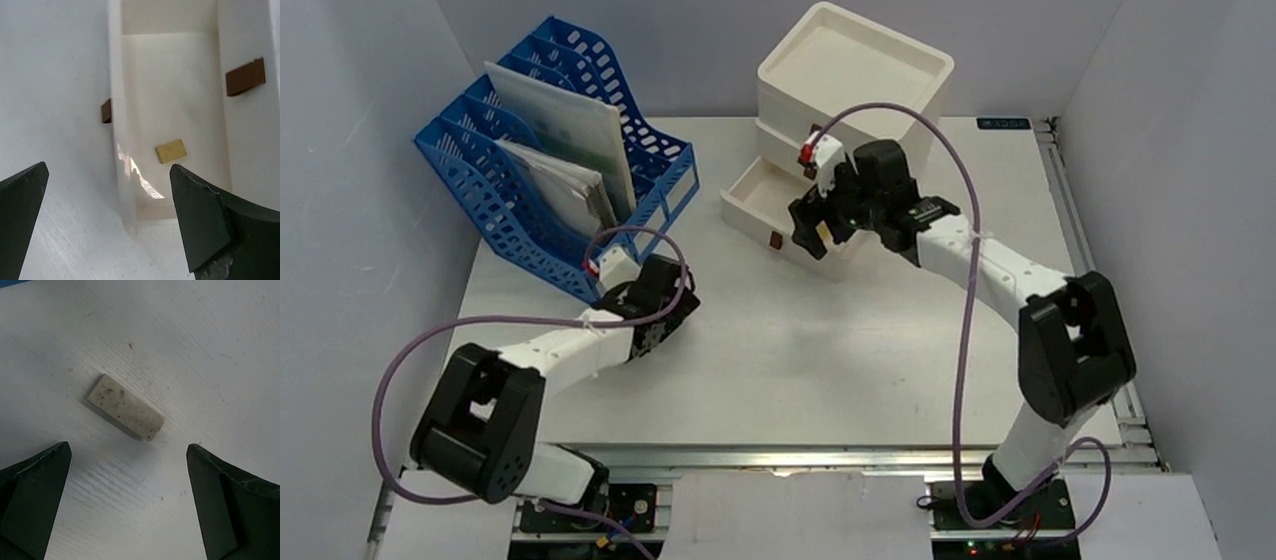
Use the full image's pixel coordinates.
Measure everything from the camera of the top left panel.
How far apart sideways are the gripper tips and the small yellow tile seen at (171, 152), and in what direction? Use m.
0.071 m to the right
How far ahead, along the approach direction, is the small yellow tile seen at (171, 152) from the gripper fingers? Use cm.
8.7 cm
